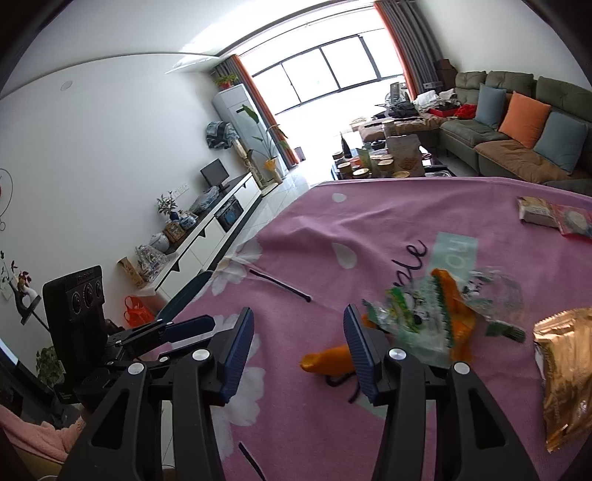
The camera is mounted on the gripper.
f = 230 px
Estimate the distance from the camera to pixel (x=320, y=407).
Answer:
The camera depth at pixel (x=320, y=407) is 13.8 centimetres.
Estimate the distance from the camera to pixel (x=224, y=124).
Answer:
The camera depth at pixel (x=224, y=124) is 265.8 centimetres.
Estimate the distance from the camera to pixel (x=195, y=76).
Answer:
The camera depth at pixel (x=195, y=76) is 243.9 centimetres.
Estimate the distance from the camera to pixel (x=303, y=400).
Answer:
The camera depth at pixel (x=303, y=400) is 14.7 centimetres.
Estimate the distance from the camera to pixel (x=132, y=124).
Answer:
The camera depth at pixel (x=132, y=124) is 158.4 centimetres.
